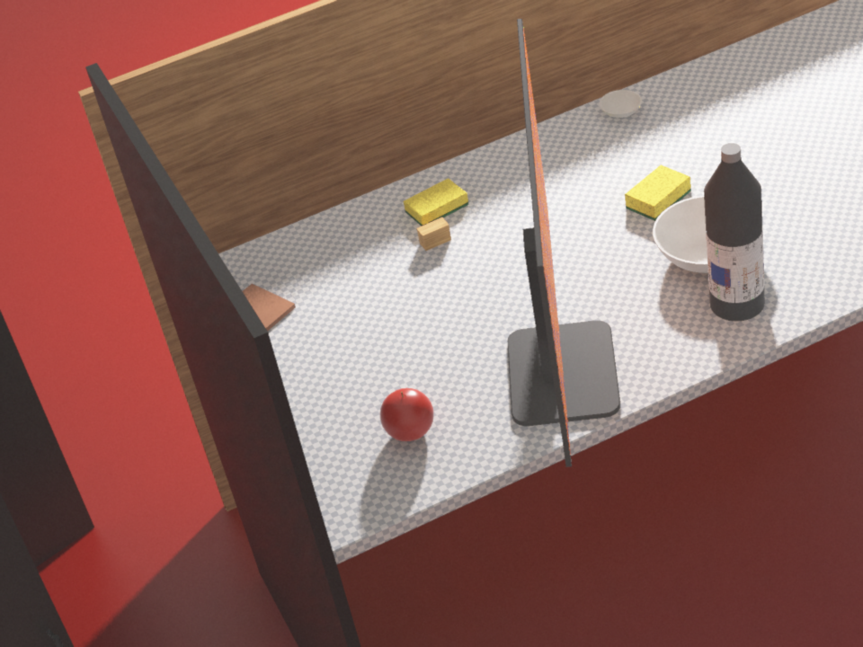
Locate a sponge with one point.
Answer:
(436,202)

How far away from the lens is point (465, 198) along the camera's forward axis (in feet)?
9.782

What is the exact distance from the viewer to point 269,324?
9.239 ft

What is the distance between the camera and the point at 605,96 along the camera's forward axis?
314.9 centimetres

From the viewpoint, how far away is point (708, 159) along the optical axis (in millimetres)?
2987

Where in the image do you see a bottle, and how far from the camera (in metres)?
[734, 238], 2.544 metres

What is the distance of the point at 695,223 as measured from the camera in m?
2.828

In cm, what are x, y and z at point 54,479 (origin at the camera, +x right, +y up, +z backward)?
(-81.5, -33.7, -356.8)

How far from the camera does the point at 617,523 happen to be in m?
3.485

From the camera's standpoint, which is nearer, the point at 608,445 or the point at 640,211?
the point at 640,211

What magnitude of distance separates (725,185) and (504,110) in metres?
0.965

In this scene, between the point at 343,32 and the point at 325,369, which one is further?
the point at 343,32

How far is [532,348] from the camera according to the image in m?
2.669

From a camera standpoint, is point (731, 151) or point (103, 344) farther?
point (103, 344)

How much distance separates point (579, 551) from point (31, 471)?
1175 mm

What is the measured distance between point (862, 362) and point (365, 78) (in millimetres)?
1346

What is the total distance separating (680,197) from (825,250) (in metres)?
0.287

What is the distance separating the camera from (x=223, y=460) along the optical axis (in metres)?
3.248

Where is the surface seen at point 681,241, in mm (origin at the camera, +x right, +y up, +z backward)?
(427, 140, -2814)
